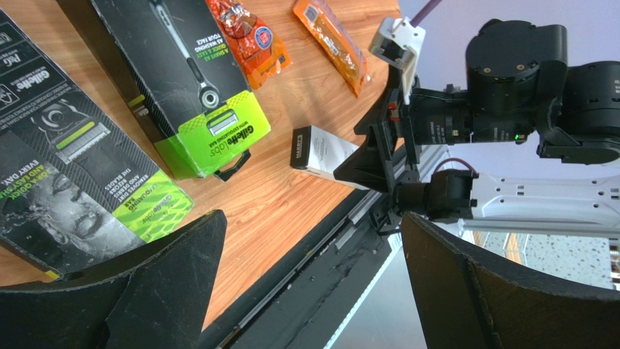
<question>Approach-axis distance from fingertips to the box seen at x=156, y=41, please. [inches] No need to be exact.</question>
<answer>7</answer>
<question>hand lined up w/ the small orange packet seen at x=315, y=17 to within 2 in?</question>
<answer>no</answer>
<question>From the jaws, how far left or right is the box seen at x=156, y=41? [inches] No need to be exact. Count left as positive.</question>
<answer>+5</answer>
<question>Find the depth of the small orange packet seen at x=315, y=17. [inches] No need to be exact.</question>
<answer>18</answer>
